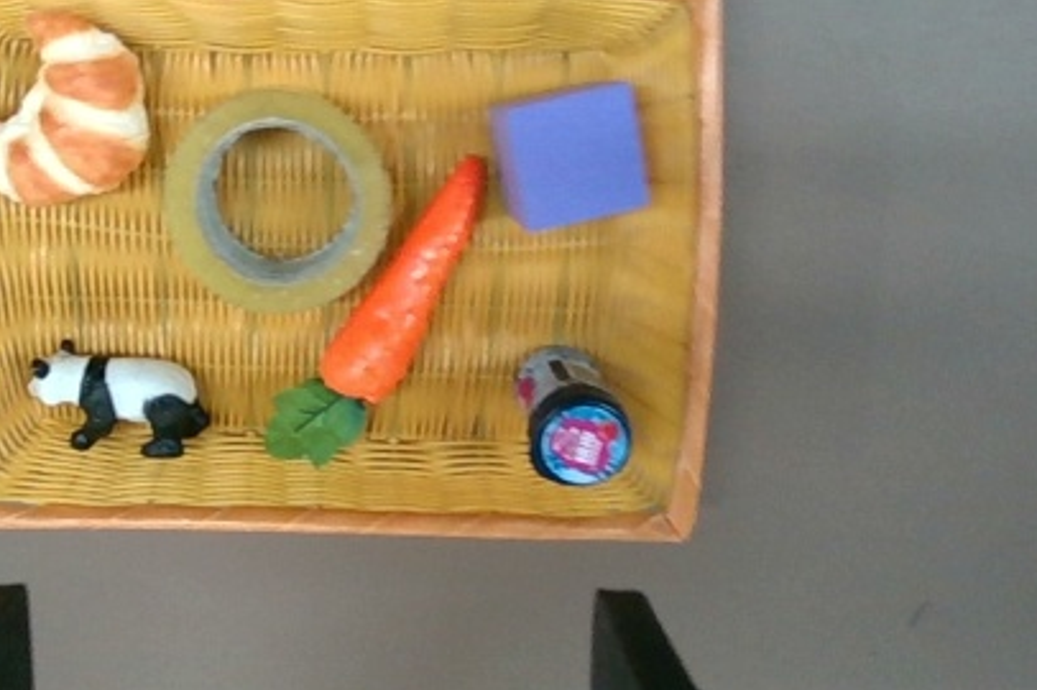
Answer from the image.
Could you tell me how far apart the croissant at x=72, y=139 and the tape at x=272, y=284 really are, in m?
0.120 m

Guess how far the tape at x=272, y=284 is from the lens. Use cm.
49.8 cm

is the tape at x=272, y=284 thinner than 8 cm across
No

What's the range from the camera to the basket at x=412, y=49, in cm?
51.6 cm

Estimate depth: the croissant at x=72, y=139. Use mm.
481 mm

